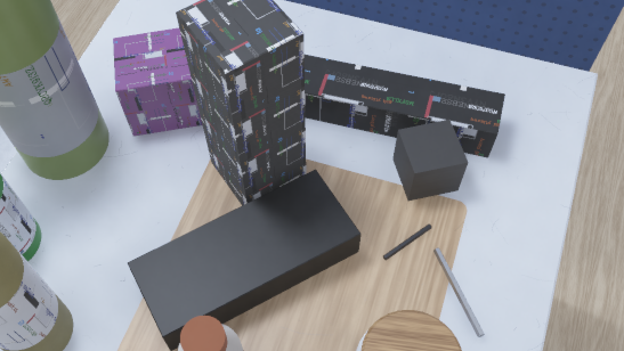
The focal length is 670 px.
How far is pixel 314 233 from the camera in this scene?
56.4cm

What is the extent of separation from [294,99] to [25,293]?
245mm

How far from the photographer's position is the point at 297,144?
571mm

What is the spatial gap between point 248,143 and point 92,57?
0.291 meters

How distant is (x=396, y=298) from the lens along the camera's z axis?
1.880ft

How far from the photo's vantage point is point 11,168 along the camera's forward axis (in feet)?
2.116

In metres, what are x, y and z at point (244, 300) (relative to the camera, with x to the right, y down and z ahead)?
(-0.055, 0.102, 0.544)

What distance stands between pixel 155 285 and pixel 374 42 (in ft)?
1.171

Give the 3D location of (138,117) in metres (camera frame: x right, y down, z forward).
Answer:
(-0.168, -0.056, 0.641)

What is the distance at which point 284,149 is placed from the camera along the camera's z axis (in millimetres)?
566

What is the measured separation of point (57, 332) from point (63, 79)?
0.209 metres

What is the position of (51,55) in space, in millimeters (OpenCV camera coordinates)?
(-208, -96, 525)

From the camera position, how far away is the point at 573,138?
0.661m

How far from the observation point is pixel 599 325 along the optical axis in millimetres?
1290

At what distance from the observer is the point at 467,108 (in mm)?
630

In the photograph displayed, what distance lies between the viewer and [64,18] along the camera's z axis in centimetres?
172.5
